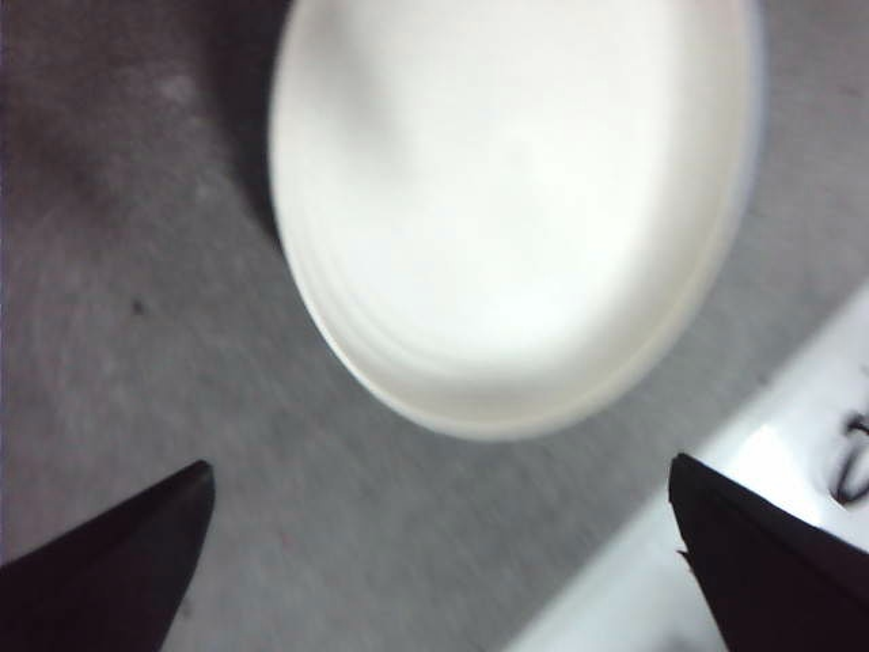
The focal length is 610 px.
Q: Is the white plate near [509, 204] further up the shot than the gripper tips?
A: Yes.
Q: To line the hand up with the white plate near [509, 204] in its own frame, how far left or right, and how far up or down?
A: Move 2.4 centimetres right and 3.2 centimetres up.
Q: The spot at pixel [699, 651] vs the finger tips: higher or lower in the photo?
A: In the photo, the spot at pixel [699, 651] appears lower than the finger tips.
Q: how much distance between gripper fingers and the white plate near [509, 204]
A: That's about 13.7 centimetres.
